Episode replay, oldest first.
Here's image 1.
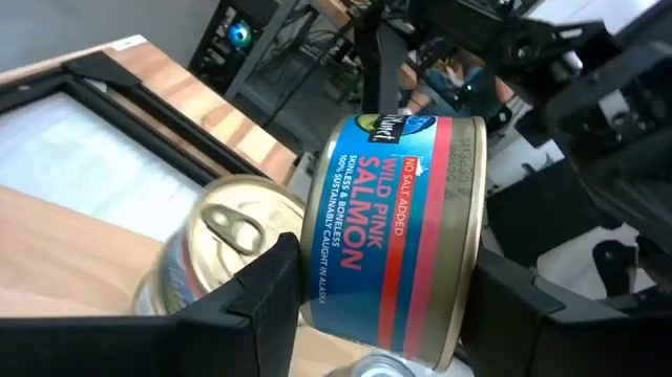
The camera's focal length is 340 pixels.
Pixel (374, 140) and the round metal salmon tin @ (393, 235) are 28 mm apart.
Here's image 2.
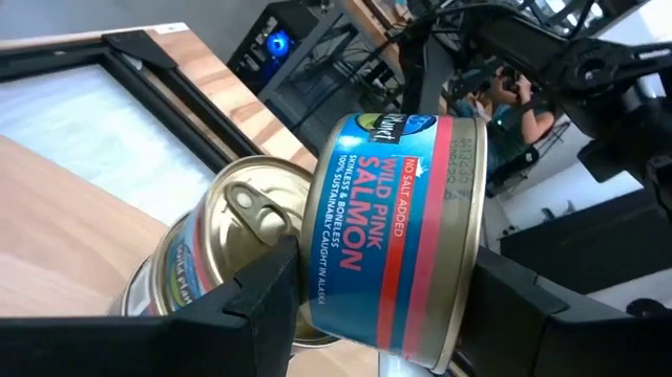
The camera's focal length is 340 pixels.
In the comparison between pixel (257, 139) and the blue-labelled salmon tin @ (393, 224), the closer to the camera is the blue-labelled salmon tin @ (393, 224).
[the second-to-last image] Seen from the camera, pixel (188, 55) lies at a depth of 1836 mm.
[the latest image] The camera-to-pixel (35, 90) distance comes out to 296 mm.
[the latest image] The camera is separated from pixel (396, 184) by 87 mm.
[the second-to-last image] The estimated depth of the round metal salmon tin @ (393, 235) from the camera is 83 mm.
